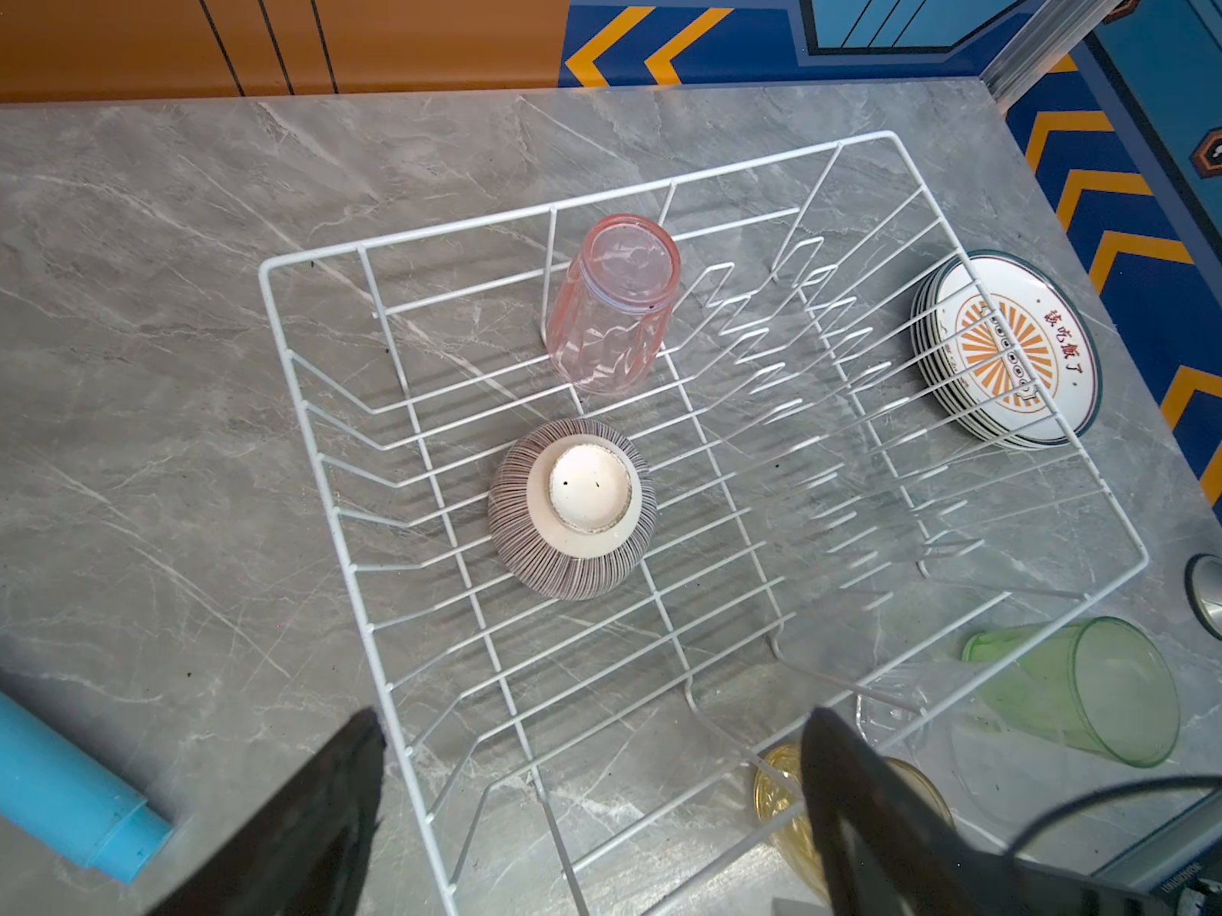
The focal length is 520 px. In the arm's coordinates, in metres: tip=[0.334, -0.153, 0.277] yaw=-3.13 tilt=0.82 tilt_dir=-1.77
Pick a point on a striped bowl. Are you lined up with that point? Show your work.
Striped bowl: pixel (569, 510)
Where the gripper would land if lowered vertically: (504, 671)
Offset right in the image ≈ 0.028 m
Offset up in the image ≈ 0.082 m
Image right, in the arm's axes = (cos(yaw), sin(yaw)) = (cos(-3.13), sin(-3.13)) = (-1.000, -0.012)
Image up, in the arm's axes = (-sin(yaw), cos(yaw)) = (0.012, -1.000)
Move = offset right · image right + offset up · image up = 0.028 · (-1.000, -0.012) + 0.082 · (0.012, -1.000) = (-0.027, -0.082) m
New position = tip + move = (0.334, -0.153) + (-0.027, -0.082) = (0.307, -0.235) m
Distance to move = √((-0.027)² + (-0.082)²) = 0.086 m
Lined up (within 0.02 m)? 0.086 ≥ 0.02, so no
